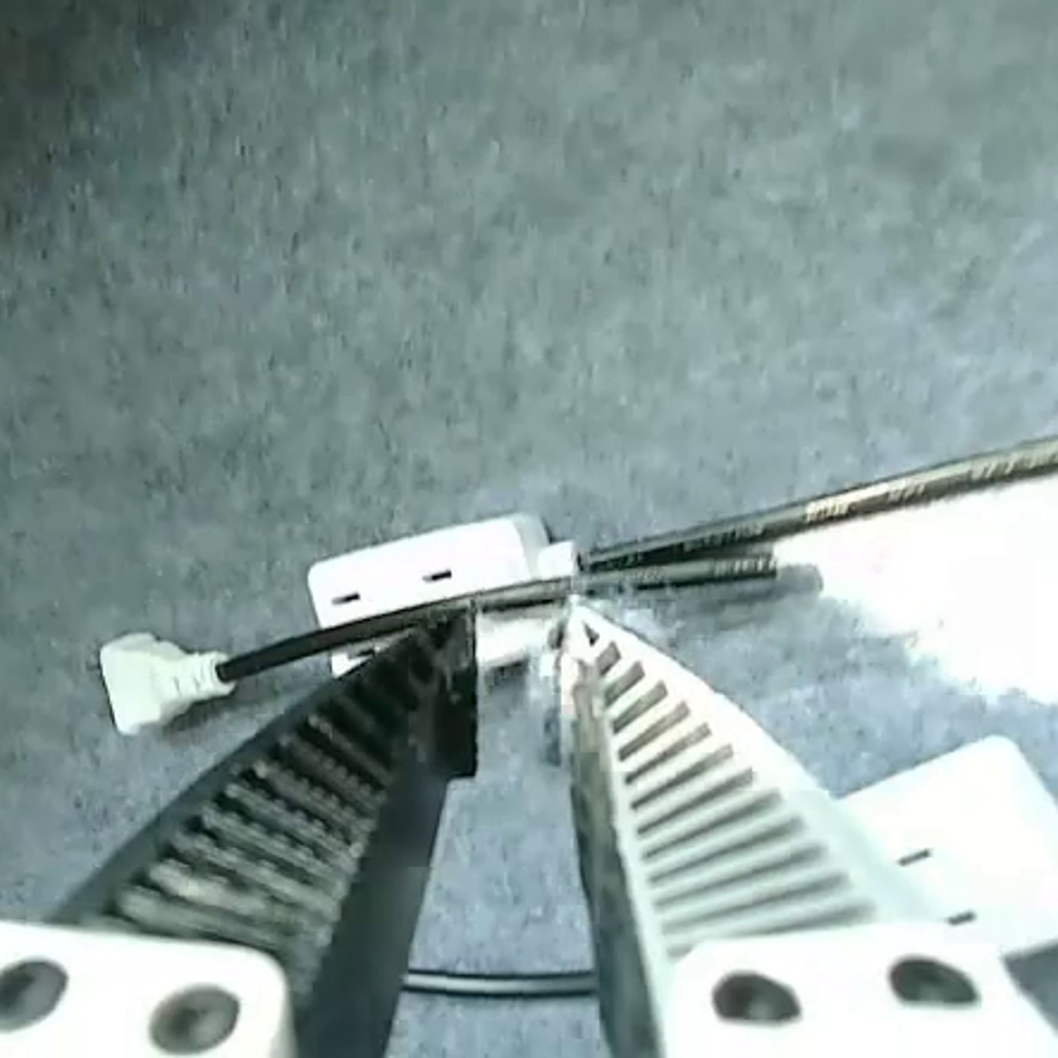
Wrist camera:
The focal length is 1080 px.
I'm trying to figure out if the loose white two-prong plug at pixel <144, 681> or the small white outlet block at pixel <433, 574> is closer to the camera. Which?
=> small white outlet block
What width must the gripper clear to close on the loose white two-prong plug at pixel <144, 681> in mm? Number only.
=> 21
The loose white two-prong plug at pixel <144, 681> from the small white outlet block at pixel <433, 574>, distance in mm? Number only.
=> 84
